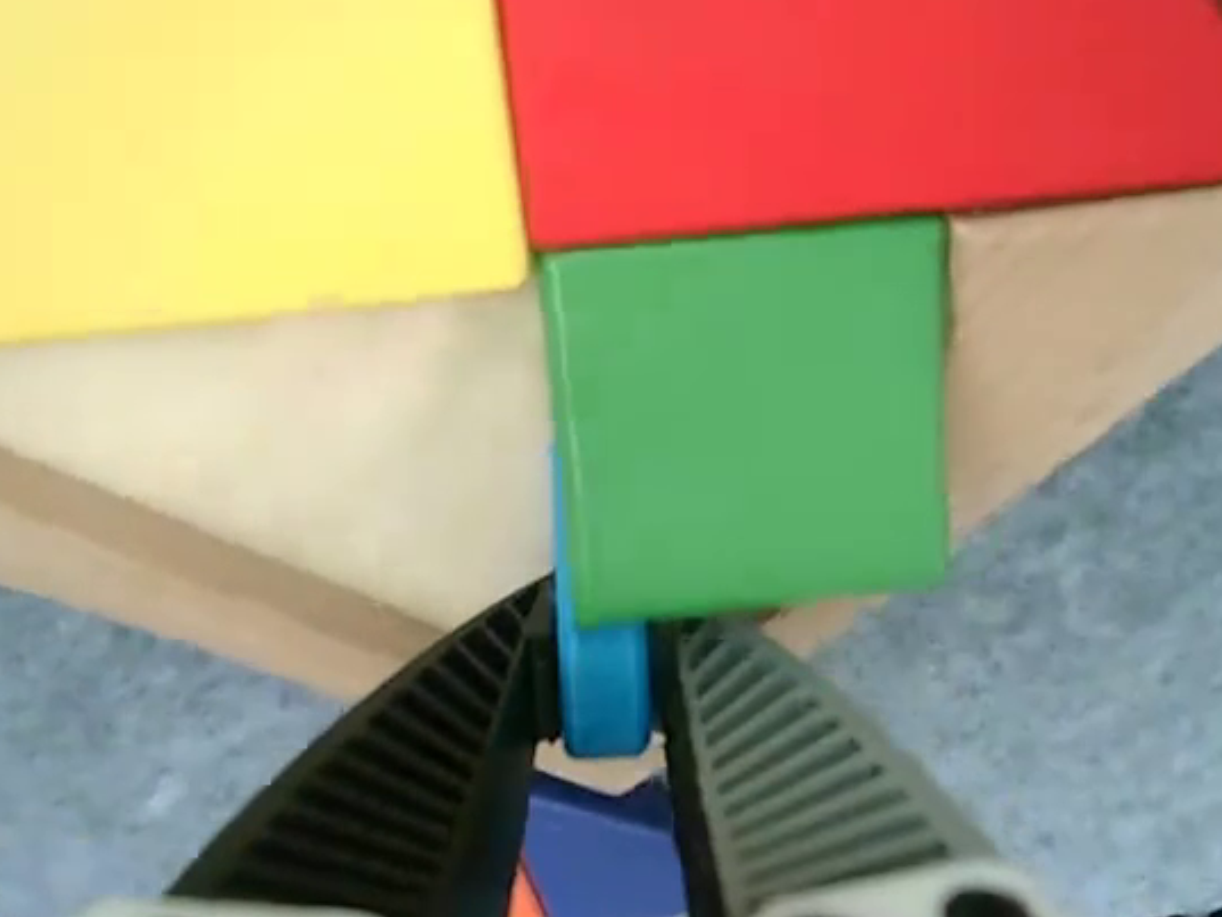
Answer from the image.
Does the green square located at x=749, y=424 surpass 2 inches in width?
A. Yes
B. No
B
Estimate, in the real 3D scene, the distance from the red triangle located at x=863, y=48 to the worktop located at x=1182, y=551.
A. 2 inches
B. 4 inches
B
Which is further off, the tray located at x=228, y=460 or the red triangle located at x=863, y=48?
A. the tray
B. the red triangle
A
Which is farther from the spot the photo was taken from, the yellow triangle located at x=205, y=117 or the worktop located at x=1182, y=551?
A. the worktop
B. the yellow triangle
A
